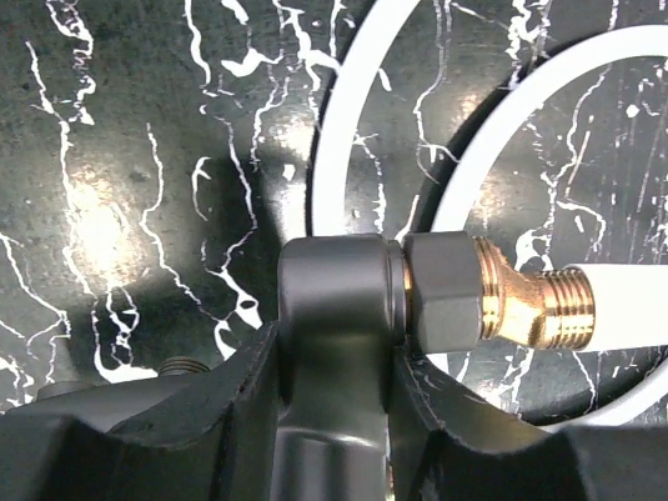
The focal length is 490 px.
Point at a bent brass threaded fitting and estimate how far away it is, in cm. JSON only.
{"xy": [543, 310], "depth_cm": 11.4}
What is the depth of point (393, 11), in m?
0.200
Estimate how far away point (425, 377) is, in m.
0.100
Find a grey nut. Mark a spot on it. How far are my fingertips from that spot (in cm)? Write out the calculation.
Where the fingertips would meet: at (332, 334), depth ≈ 14.9 cm
Grey nut: at (441, 259), depth ≈ 11.0 cm
Forward = object depth - fingertip depth = 11.0 - 14.9 = -3.9 cm
Right of the fingertips ≈ 2.5 cm
Down from the fingertips ≈ -2.2 cm
Distance = sqrt(forward^2 + right^2 + down^2) = sqrt((-3.9)^2 + 2.5^2 + (-2.2)^2) = 5.1 cm
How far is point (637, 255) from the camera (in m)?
0.292
